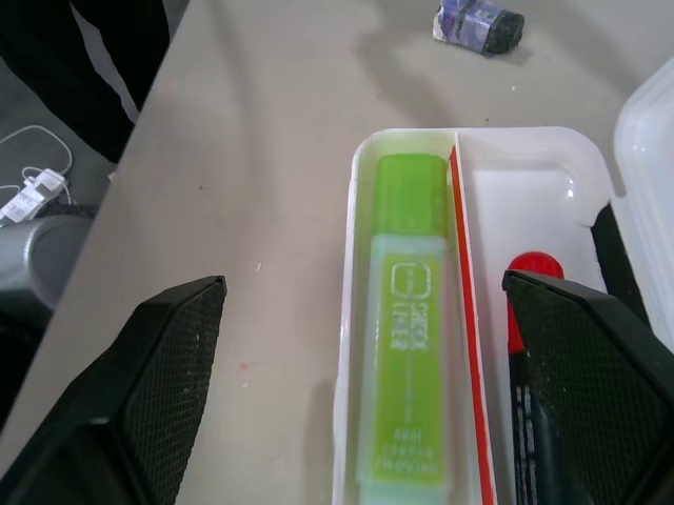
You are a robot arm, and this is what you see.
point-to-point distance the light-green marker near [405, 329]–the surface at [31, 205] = 48.7 inches
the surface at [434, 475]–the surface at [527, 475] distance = 1.1 inches
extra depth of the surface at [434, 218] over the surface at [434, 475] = 1.2 inches
